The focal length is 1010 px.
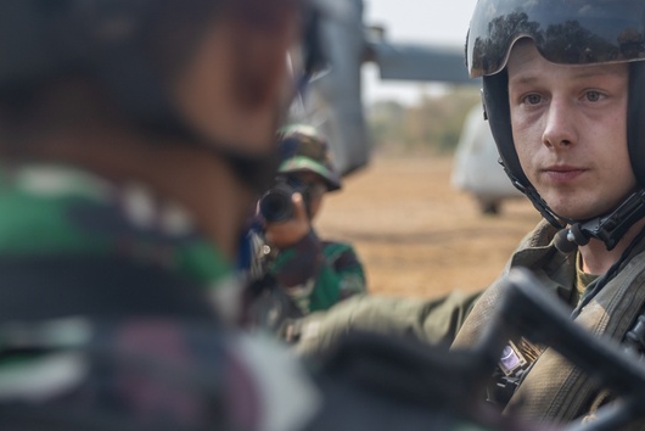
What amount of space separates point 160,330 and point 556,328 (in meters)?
0.53

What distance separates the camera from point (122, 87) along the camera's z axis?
2.99ft

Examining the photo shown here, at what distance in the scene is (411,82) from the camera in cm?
1836

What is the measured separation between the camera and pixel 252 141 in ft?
3.24

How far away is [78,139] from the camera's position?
929 mm

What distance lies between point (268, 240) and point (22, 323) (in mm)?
3699

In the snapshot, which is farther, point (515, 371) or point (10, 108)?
point (515, 371)

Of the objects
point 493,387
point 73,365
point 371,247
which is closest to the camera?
point 73,365

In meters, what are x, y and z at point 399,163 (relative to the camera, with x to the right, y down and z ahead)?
(4.17, -2.79, 54.00)

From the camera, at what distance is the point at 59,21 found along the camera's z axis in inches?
36.2

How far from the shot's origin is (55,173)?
92cm

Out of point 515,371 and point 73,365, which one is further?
point 515,371

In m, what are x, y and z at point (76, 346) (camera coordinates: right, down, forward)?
(-0.20, 0.11, 0.84)

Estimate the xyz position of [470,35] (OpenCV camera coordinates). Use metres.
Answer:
(0.41, -0.50, 2.76)

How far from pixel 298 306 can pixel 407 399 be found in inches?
143

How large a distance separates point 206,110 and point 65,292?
211mm

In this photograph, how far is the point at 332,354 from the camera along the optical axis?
3.05ft

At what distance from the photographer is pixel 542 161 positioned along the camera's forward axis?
2560mm

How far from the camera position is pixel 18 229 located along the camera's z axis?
0.89 metres

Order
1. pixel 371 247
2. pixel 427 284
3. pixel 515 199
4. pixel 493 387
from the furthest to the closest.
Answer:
pixel 515 199, pixel 371 247, pixel 427 284, pixel 493 387

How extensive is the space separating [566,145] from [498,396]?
0.66m

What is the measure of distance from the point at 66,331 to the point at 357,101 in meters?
10.7

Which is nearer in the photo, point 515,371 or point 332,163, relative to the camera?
point 515,371
